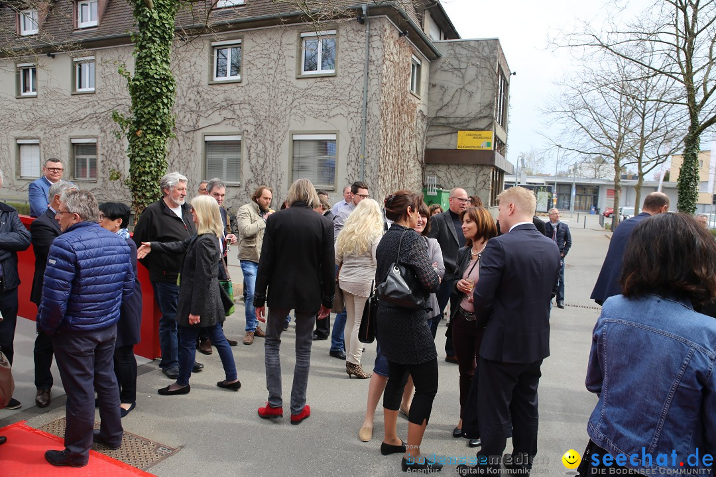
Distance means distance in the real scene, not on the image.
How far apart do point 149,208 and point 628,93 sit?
14159mm

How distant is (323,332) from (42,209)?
367 cm

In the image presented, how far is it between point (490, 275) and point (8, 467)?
11.3ft

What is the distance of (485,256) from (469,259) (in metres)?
1.32

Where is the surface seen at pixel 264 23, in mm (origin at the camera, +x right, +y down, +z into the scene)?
(-3063, -7074, 15562)

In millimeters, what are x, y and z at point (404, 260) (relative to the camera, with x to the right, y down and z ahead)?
(327, 153, 3355)

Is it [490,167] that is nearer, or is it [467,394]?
[467,394]

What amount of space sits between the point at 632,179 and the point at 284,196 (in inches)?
3029

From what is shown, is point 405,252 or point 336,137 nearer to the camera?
point 405,252

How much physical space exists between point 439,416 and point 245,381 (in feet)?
6.54

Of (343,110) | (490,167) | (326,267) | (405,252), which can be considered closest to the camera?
(405,252)

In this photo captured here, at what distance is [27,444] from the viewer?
3463 mm

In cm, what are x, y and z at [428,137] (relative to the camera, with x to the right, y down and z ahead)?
(292, -419, 1959)

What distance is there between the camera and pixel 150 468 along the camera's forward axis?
3.29m

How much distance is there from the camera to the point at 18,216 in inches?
178

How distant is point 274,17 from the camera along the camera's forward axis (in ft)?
49.5

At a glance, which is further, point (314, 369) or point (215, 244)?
point (314, 369)

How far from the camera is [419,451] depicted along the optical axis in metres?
3.43

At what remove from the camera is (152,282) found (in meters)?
5.00

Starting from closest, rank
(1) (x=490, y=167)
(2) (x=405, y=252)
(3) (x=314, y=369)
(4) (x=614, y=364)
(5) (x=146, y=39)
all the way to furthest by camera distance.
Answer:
(4) (x=614, y=364) < (2) (x=405, y=252) < (3) (x=314, y=369) < (5) (x=146, y=39) < (1) (x=490, y=167)

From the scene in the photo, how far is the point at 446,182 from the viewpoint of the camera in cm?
1942

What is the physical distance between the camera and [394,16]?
14.8m

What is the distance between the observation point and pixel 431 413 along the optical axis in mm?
4332
